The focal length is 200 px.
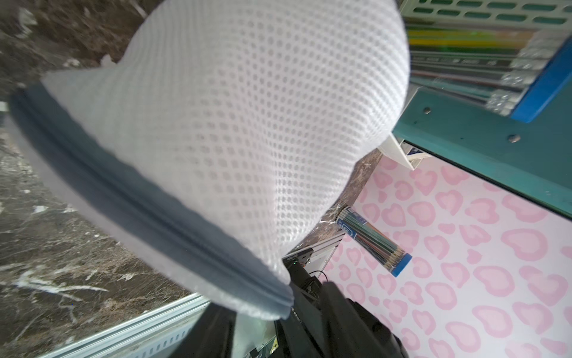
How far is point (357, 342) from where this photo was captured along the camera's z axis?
0.064m

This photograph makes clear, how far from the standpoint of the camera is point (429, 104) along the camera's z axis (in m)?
0.266

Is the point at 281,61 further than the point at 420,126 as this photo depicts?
No

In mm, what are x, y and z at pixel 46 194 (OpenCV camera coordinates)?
(-184, 11, 158)

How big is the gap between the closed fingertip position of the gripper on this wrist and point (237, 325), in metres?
0.570

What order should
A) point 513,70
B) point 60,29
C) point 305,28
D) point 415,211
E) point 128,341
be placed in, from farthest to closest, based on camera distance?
point 415,211
point 128,341
point 513,70
point 60,29
point 305,28

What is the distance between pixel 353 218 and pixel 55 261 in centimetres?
59.1

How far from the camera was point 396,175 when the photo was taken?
0.662 metres

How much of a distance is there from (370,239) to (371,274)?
23.8 cm

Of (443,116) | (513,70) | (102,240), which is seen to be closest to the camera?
(513,70)

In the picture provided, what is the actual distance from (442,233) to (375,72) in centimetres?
68.6

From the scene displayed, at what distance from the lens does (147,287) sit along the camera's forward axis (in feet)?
0.906

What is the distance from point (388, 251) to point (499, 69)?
44.8cm

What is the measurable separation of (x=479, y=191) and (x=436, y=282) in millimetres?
268

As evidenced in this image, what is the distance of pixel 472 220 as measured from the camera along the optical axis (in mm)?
534

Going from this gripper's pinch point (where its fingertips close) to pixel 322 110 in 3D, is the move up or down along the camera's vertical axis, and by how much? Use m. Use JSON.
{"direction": "up", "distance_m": 0.076}

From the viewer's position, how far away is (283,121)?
0.248 feet

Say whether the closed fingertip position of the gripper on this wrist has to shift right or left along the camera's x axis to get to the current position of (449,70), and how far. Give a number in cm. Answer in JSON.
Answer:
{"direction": "right", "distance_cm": 17.4}

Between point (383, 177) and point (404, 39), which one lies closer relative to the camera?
point (404, 39)

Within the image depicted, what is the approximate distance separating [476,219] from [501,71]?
0.518 metres

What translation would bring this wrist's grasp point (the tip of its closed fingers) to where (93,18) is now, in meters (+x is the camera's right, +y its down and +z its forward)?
(-0.119, -0.147, 0.032)

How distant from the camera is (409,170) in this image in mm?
637

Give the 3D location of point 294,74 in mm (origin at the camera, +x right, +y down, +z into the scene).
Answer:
(6, -37, 75)

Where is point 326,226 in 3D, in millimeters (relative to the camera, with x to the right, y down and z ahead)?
(142, 136, 602)

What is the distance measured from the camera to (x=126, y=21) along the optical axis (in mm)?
137

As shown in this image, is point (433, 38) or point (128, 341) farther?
point (128, 341)

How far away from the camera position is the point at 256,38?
0.220 ft
